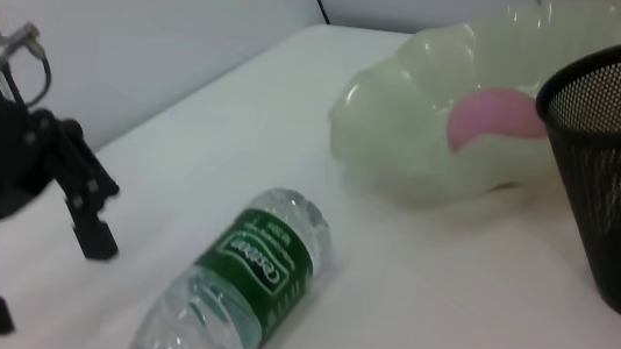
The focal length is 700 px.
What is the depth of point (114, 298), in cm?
54.6
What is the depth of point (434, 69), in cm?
57.5
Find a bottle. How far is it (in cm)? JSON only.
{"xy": [238, 279], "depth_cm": 40.0}
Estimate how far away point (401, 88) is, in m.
0.566
